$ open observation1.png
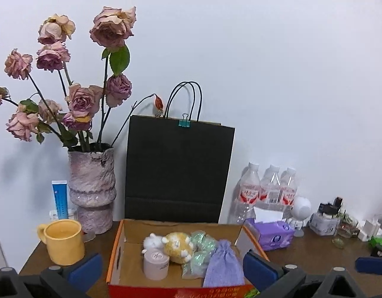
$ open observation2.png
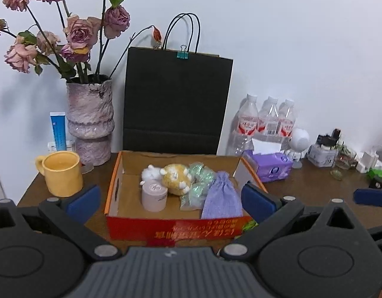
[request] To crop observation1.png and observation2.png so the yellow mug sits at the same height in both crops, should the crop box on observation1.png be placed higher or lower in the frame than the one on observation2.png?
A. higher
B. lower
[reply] B. lower
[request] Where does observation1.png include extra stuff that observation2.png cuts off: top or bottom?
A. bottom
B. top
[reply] B. top
